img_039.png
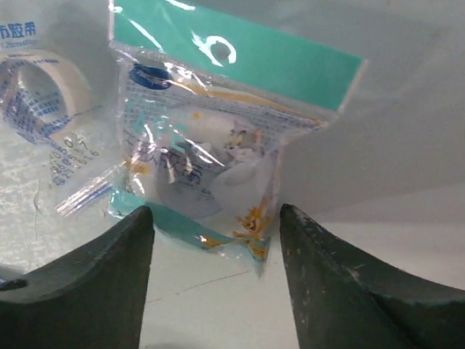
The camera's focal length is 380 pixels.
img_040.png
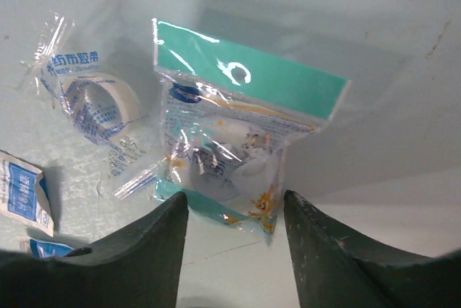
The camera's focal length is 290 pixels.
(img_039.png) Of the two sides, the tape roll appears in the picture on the left.
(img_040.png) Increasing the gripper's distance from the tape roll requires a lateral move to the right.
